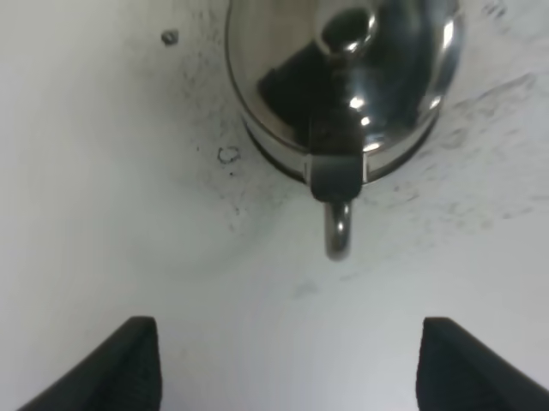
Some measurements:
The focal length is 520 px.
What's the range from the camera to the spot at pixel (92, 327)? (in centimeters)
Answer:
27.3 cm
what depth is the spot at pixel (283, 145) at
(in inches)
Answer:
6.5 in
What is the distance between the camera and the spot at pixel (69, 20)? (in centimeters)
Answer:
25.9 cm
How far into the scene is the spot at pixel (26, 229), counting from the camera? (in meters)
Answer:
0.272 m
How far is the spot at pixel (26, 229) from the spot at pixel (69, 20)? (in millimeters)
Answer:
108 mm
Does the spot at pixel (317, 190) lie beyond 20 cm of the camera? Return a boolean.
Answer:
false
